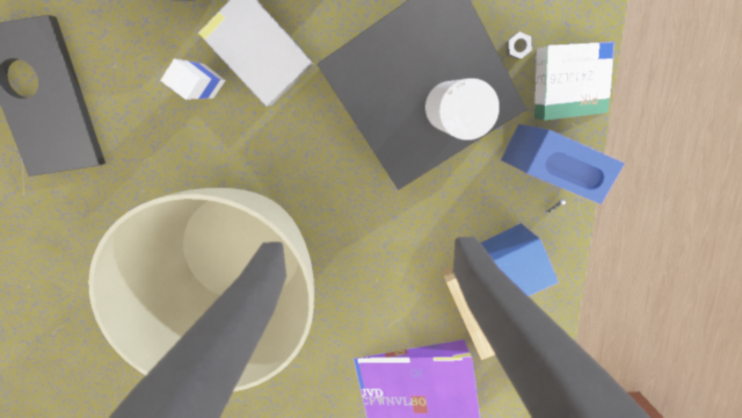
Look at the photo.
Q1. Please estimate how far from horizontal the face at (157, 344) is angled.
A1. Around 82 deg.

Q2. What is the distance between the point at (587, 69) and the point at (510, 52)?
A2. Around 6.1 cm.

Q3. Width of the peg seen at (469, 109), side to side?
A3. Around 3.4 cm.

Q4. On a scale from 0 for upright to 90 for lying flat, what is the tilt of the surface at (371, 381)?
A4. Around 76 deg.

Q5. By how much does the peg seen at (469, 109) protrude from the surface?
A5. Around 5.4 cm.

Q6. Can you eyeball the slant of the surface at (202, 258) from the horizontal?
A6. Around 0 deg.

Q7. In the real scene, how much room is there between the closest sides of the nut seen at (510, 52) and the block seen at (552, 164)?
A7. Around 4.9 cm.

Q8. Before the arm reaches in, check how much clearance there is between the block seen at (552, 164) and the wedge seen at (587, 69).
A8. Around 0.8 cm.

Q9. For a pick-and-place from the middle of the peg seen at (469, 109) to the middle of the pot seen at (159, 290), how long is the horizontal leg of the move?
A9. Around 20.2 cm.

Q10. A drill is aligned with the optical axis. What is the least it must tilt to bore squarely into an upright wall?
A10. Around 74 deg.

